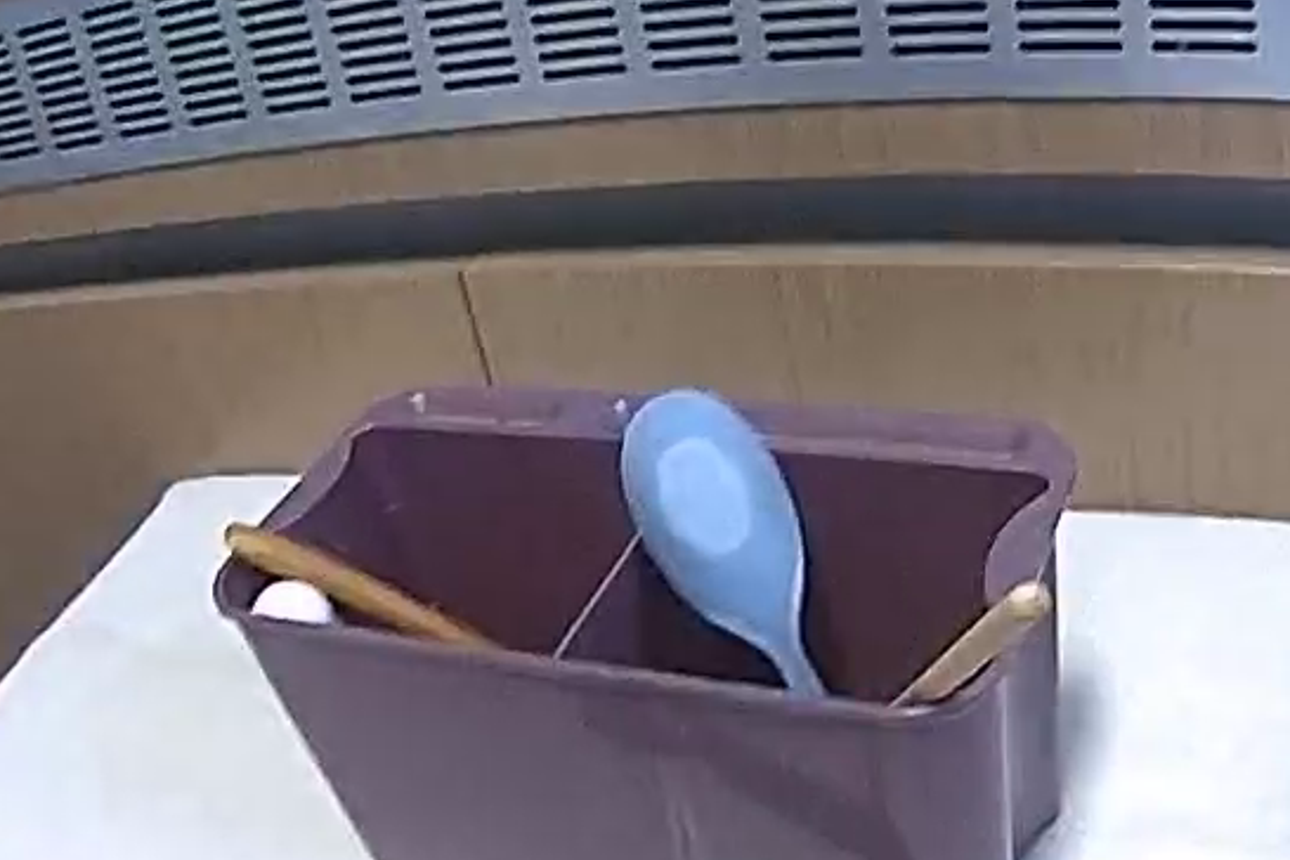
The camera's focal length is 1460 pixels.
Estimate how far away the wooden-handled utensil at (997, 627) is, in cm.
28.1
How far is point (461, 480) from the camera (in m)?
0.378
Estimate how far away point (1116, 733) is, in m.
0.391
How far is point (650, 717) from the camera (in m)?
0.289
